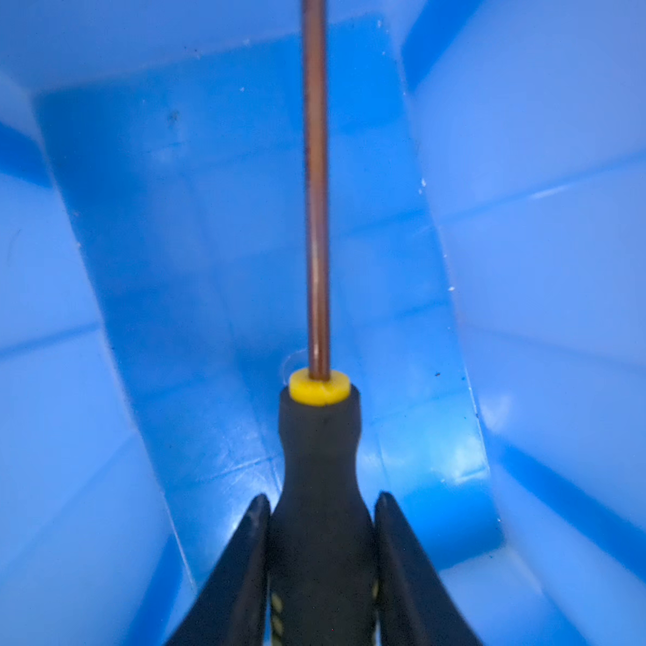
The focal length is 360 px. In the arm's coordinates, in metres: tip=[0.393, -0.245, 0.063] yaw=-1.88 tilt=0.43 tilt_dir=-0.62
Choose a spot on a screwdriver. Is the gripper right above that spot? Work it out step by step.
Screwdriver: pixel (318, 436)
Where the gripper would land: (324, 523)
Gap right in the image ≈ -0.004 m
Gap up in the image ≈ 0.028 m
Image right, in the arm's axes = (cos(yaw), sin(yaw)) = (cos(-1.88), sin(-1.88)) = (-0.304, -0.953)
Image up, in the arm's axes = (-sin(yaw), cos(yaw)) = (0.953, -0.304)
Move = gap right · image right + gap up · image up = -0.004 · (-0.304, -0.953) + 0.028 · (0.953, -0.304) = (0.028, -0.005) m
Target = tip + move = (0.393, -0.245) + (0.028, -0.005) = (0.421, -0.250) m
Distance to move = √(0.028² + (-0.005)²) = 0.028 m
Lined up (within 0.02 m)? 0.028 ≥ 0.02, so no
